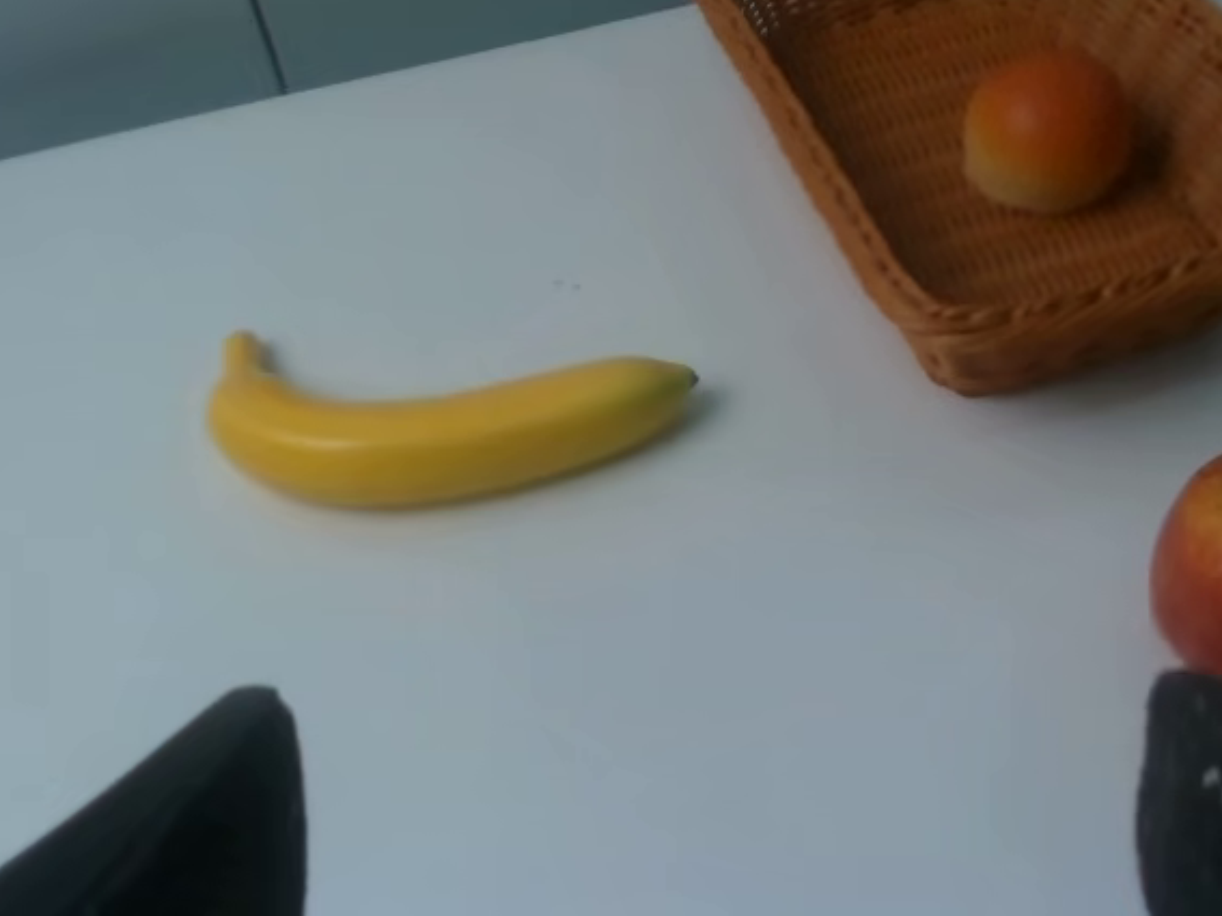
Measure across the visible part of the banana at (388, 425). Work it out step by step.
Actual size ≈ 16.5 cm
Endpoints: (207, 414), (648, 441)
Apparent size = √((648 - 207)² + (441 - 414)²) = 442 px
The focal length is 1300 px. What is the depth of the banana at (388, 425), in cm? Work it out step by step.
Depth = focal length × actual size / apparent size = 1300 × 16.5 / 442 = 48.5 cm
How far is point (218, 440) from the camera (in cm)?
49.1
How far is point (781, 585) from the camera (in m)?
0.457
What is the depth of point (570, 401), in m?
0.475
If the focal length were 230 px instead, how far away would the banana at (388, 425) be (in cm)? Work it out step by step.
Depth = focal length × actual size / apparent size = 230 × 16.5 / 442 = 8.6 cm
